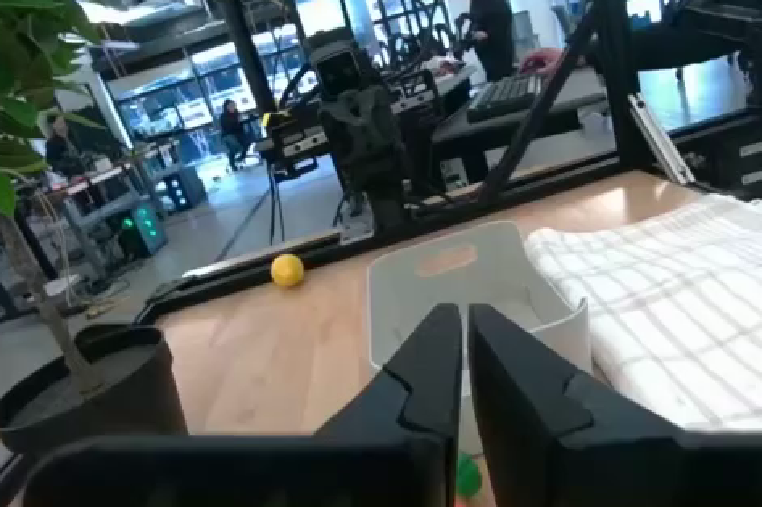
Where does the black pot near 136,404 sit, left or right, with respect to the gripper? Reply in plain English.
left
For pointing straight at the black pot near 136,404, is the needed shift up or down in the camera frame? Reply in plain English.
Down from the camera's view.
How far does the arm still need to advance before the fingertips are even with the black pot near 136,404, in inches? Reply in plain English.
It's 7.9 inches.
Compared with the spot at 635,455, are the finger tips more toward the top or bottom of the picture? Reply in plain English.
The finger tips are nearer the top of the picture than the spot at 635,455.
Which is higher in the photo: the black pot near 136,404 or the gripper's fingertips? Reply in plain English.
In the photo, the gripper's fingertips appear higher than the black pot near 136,404.
